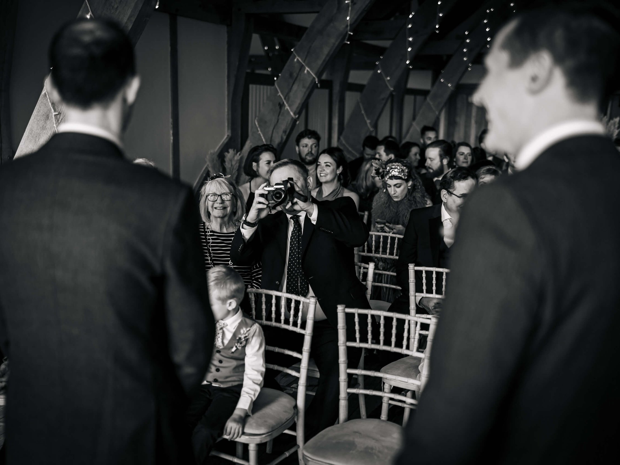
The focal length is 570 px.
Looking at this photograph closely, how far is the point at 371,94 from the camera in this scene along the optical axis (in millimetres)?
7364

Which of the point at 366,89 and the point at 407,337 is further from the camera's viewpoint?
the point at 366,89

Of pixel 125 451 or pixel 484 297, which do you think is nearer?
pixel 484 297

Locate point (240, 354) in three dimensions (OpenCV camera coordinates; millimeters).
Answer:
(-263, 460, 2157)

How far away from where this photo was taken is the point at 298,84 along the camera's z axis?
203 inches

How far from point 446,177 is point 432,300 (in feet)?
3.09

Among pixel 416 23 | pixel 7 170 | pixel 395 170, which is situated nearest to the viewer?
pixel 7 170

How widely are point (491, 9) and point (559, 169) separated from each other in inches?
350

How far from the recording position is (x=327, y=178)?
405 cm

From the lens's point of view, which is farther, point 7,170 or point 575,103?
point 7,170

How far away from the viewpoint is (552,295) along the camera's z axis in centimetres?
72

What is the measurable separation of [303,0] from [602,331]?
5573 mm

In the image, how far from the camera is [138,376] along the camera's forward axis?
106 cm

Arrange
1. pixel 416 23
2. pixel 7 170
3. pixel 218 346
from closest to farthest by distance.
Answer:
pixel 7 170
pixel 218 346
pixel 416 23

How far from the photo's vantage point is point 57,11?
3911 millimetres

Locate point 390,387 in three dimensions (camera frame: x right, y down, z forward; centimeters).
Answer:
(34, 66, 244)

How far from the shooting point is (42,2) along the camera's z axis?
3.80 meters

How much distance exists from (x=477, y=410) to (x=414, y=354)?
4.29 ft

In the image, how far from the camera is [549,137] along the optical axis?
778 mm

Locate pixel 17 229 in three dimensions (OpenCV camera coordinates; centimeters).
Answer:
(-52, -1, 102)

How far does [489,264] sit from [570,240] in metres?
0.10

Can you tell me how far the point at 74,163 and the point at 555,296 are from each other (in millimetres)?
818

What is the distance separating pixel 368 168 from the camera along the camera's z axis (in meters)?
5.17
